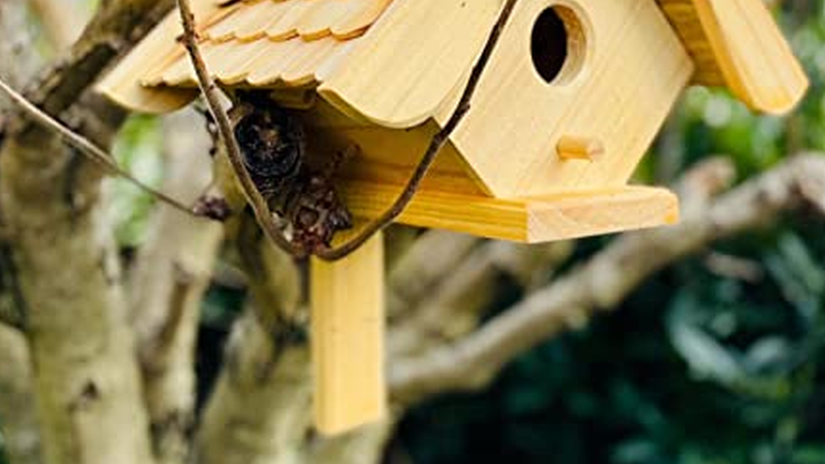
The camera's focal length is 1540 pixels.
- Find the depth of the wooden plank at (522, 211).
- ~0.552 metres
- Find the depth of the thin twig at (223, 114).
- ~0.492 metres
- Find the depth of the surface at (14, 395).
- ~0.790 metres
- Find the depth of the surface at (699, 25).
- ~0.642 metres
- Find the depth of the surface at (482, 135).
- ~0.578 metres
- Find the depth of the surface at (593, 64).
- ~0.622 metres
